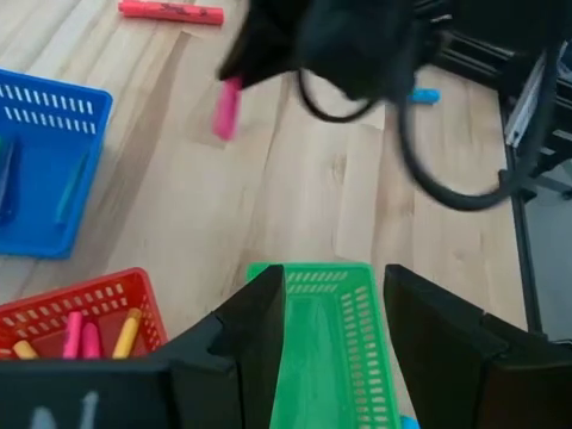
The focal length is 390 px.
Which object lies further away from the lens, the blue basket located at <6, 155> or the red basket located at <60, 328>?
The blue basket
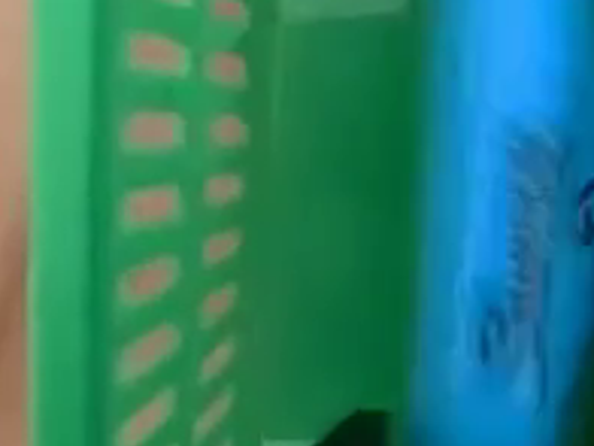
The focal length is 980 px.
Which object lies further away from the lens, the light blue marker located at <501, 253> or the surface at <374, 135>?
The surface at <374, 135>
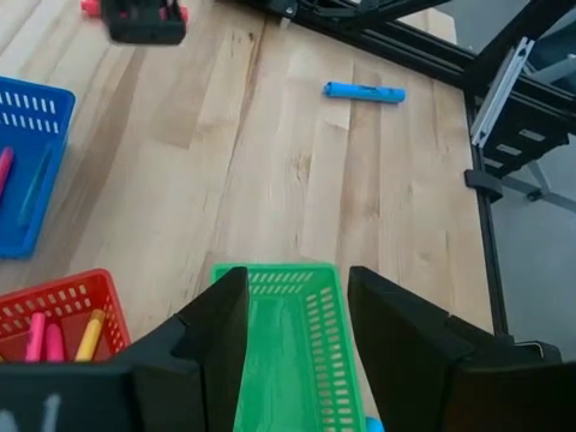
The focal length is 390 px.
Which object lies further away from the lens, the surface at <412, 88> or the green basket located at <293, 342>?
The surface at <412, 88>
